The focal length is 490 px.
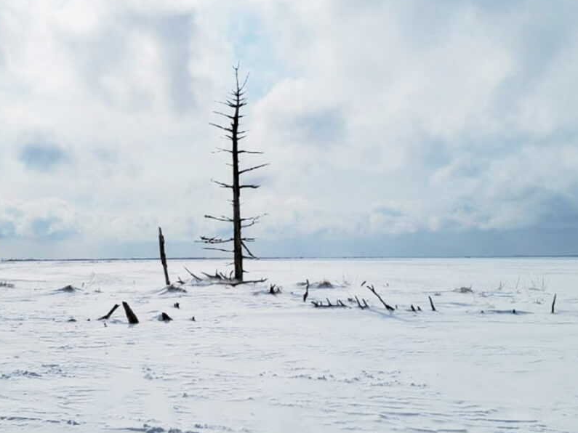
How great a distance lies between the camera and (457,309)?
47.3 ft

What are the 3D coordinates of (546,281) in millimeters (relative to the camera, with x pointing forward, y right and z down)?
(28218, 13248, 3316)

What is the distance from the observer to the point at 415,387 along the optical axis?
649cm

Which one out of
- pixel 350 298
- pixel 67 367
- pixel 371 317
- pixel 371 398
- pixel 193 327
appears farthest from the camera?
pixel 350 298

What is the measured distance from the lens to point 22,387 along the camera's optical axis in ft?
19.5

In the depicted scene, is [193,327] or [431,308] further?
[431,308]

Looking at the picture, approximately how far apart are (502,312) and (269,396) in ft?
31.9

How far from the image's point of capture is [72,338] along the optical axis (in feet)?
30.7

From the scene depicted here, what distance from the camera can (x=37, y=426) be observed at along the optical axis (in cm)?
462

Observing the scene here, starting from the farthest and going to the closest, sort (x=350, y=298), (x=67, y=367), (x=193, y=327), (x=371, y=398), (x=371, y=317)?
(x=350, y=298) > (x=371, y=317) > (x=193, y=327) > (x=67, y=367) > (x=371, y=398)

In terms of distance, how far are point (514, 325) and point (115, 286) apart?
55.5 ft

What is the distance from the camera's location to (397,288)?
22.3 m

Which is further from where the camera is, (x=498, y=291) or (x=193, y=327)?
(x=498, y=291)

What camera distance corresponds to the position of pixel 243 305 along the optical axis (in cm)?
1527

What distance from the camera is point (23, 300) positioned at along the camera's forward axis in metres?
15.9

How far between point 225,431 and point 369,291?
15.4 m

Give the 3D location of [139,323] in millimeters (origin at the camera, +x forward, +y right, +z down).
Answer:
(11517, -3597, 2552)

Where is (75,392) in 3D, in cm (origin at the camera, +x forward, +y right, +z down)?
(581, -259, 213)

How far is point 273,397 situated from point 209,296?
12.1 metres

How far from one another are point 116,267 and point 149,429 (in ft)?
164

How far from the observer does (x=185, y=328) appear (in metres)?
11.0

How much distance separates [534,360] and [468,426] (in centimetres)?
364

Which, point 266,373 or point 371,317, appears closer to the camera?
point 266,373
